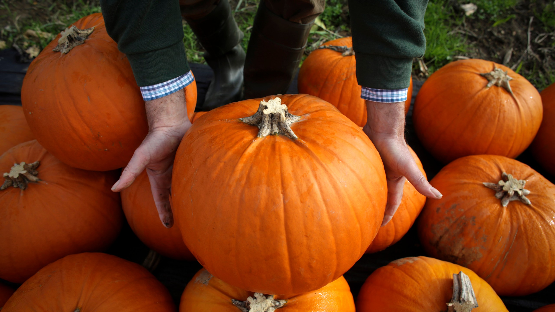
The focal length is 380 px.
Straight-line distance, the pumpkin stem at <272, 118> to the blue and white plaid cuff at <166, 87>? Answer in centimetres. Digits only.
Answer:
22
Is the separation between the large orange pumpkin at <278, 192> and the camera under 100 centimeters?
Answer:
Yes
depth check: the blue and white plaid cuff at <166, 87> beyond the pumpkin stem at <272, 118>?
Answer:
Yes
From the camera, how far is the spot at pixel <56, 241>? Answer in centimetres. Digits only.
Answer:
71
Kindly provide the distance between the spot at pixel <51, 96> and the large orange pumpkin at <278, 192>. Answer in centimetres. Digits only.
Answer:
44
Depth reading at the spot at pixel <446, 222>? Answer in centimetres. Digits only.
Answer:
77
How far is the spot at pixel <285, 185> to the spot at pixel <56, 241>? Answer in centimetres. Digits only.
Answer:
50
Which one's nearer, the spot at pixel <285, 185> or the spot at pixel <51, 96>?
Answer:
spot at pixel <285, 185>
